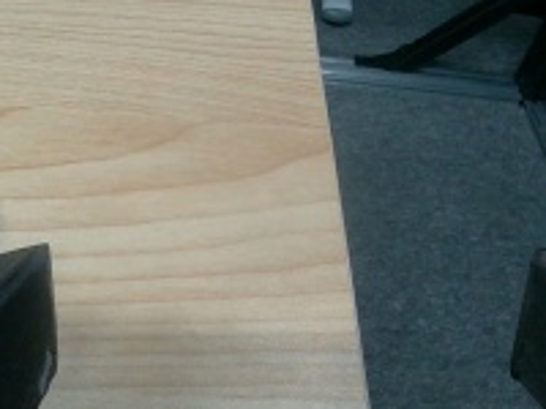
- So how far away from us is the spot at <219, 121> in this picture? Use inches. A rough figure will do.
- 7in
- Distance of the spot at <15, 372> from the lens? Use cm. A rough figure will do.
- 8cm
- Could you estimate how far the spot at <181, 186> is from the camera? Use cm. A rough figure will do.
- 15cm
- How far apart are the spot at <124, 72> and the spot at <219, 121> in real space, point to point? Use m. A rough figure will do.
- 0.04m
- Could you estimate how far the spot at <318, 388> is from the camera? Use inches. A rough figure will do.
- 5in
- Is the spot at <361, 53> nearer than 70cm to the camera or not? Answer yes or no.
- No
